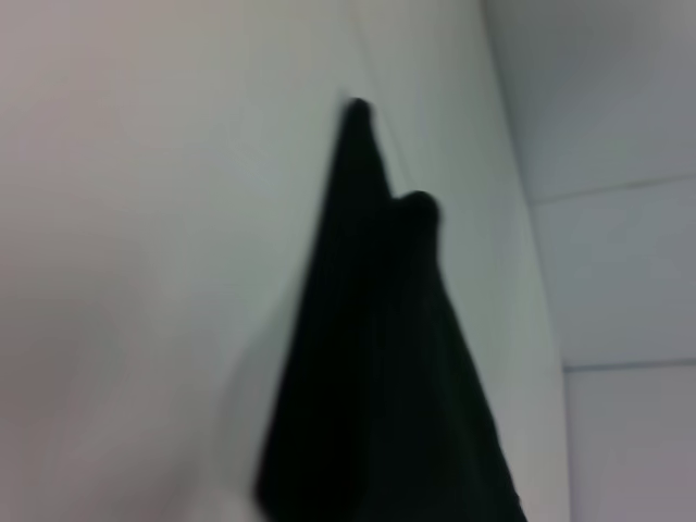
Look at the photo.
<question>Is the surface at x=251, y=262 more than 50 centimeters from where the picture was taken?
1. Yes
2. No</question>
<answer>2.</answer>
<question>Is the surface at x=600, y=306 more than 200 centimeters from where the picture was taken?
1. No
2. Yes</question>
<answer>1.</answer>
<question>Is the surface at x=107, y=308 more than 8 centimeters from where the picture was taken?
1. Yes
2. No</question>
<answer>1.</answer>
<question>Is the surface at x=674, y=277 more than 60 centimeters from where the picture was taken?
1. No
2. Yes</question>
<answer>2.</answer>
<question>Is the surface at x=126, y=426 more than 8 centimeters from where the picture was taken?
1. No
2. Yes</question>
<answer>2.</answer>
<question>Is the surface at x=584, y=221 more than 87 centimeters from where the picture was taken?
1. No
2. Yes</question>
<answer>2.</answer>
